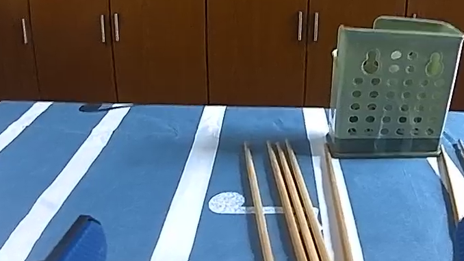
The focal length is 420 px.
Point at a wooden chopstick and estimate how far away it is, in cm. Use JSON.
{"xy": [251, 174], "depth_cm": 41.3}
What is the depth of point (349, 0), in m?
1.535
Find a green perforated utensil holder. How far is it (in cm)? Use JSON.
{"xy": [395, 68], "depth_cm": 41.8}
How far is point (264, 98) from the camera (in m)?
1.671
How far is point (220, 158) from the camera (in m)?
0.445
